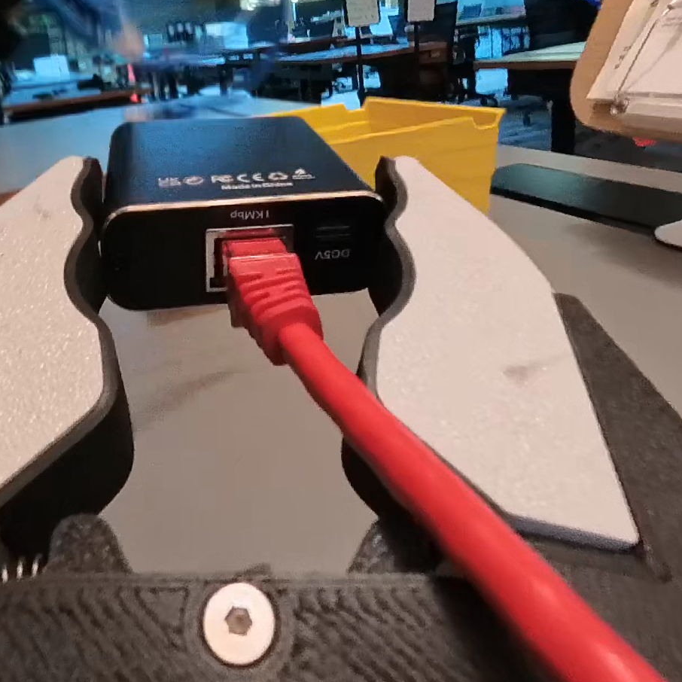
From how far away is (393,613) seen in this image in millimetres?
59

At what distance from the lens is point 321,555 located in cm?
24.1

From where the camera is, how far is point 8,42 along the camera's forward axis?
0.916 ft

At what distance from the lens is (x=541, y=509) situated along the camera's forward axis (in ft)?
0.24

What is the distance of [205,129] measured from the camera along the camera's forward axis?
0.426ft

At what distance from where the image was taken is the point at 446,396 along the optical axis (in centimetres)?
8.1

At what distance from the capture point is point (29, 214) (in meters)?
0.10

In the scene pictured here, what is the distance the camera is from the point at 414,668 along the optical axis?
0.185ft
